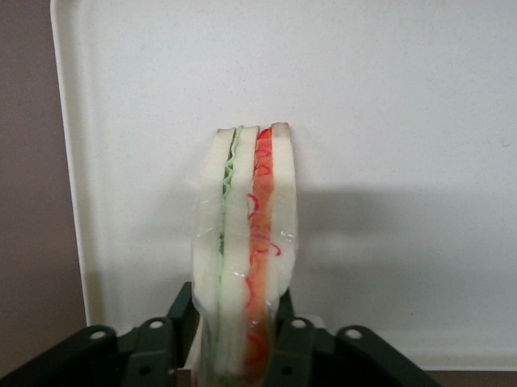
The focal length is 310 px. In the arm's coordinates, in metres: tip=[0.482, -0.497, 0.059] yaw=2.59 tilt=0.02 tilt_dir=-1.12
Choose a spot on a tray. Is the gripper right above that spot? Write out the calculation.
Tray: pixel (393, 92)
Where the gripper would land: (237, 297)
Offset right in the picture: about 0.097 m
Offset up in the picture: about 0.111 m
Picture right, in the arm's axes = (cos(yaw), sin(yaw)) = (cos(2.59), sin(2.59)) = (-0.852, 0.524)
Picture up, in the arm's axes = (-sin(yaw), cos(yaw)) = (-0.524, -0.852)
Move = offset right * picture right + offset up * picture up = 0.097 * (-0.852, 0.524) + 0.111 * (-0.524, -0.852) = (-0.141, -0.044) m
New position = tip + move = (0.482, -0.497) + (-0.141, -0.044) = (0.341, -0.541) m
Distance to move = sqrt((-0.141)^2 + (-0.044)^2) = 0.148 m
Lined up (within 0.02 m)? 0.148 >= 0.02, so no
